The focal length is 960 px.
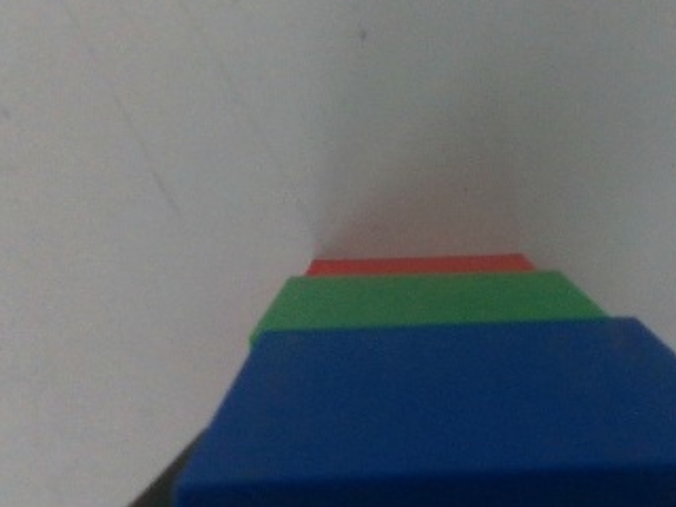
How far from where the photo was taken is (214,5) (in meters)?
0.22

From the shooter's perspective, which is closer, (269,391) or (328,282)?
(269,391)

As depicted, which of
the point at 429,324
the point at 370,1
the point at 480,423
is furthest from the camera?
the point at 370,1

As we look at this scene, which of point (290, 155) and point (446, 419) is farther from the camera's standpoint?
point (290, 155)

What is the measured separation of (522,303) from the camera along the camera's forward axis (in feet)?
0.60

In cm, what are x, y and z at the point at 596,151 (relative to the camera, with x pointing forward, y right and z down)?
(22.2, 6.1, -2.4)

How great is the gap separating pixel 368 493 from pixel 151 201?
0.464 feet

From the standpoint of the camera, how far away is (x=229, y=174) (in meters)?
0.22

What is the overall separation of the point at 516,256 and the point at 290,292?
0.06 metres

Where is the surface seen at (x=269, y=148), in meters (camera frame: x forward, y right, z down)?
(0.220, -0.016, -0.024)

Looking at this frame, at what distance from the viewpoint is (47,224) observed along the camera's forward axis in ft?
0.74

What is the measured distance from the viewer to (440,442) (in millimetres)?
105

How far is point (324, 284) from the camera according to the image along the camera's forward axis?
206 mm

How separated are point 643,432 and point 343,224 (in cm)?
12.4

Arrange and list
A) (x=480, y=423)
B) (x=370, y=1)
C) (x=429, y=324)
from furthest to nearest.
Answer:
(x=370, y=1), (x=429, y=324), (x=480, y=423)

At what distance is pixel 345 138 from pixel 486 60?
0.124 ft

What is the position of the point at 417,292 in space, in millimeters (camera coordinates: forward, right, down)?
(196, 16, 8)

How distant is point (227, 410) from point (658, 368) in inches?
2.28

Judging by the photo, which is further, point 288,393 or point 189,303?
point 189,303

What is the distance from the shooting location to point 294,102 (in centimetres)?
21.9

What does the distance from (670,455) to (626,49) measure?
0.466 ft

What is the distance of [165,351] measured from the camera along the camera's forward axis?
0.753 feet

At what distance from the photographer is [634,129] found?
221 mm
